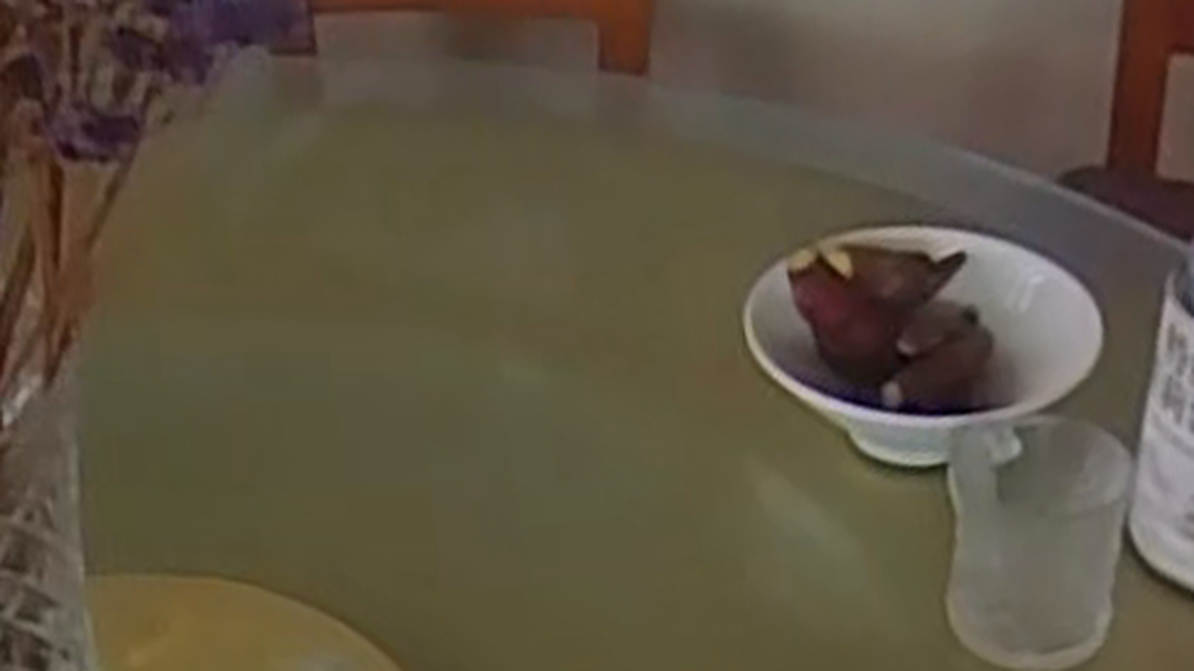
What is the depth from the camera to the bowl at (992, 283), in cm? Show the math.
Opposite edges: (744, 341), (1103, 341)
Actual size across the view ~ 19.1 cm
Apparent size = 1103 - 744 = 359 px
Focal length ~ 1850 px
Distance from the camera = focal length * actual size / apparent size = 1850 * 19.1 / 359 = 98.4 cm
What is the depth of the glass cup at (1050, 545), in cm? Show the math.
Opposite edges: (1036, 415), (1036, 670)
Actual size across the view ~ 12.2 cm
Apparent size = 670 - 415 = 255 px
Distance from the camera = focal length * actual size / apparent size = 1850 * 12.2 / 255 = 88.5 cm
